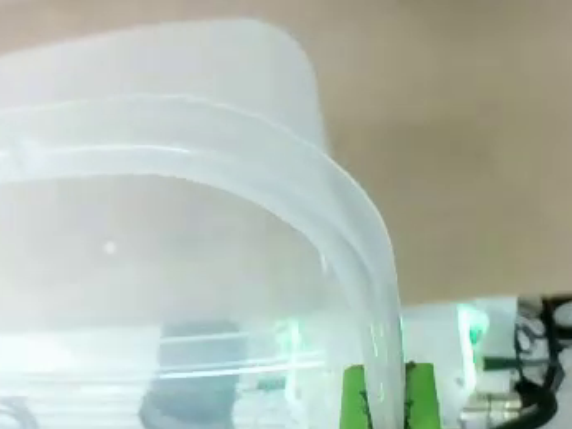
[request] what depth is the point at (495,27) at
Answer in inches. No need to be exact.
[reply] The camera sees the point at (495,27) at a depth of 8 inches.
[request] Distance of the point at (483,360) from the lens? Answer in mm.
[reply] Measured from the camera, the point at (483,360) is 472 millimeters away.
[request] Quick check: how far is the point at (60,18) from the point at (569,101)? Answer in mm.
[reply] The Euclidean distance from the point at (60,18) to the point at (569,101) measures 215 millimeters.
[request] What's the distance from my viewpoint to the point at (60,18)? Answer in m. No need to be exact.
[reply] The distance between the lens and the point at (60,18) is 0.23 meters.
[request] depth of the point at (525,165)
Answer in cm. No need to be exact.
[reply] The camera is separated from the point at (525,165) by 25 centimeters.
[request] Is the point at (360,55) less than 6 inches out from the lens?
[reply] no
